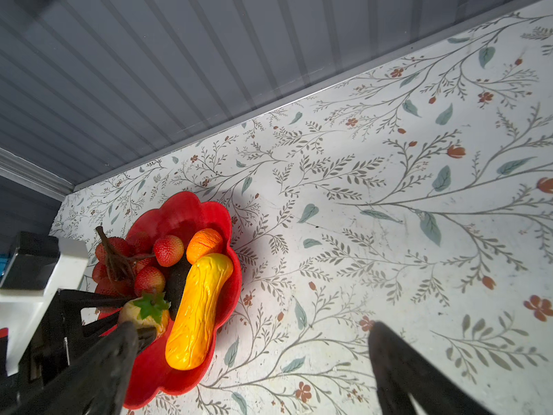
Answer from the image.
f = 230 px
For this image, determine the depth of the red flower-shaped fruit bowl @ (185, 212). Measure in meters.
0.362 m
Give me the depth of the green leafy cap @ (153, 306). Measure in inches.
9.8 in
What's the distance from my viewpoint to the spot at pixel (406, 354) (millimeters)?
78 mm
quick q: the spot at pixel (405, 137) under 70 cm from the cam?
yes
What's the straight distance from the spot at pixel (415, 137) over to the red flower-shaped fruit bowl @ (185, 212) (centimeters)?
33.4 cm
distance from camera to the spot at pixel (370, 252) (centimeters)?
26.9 cm
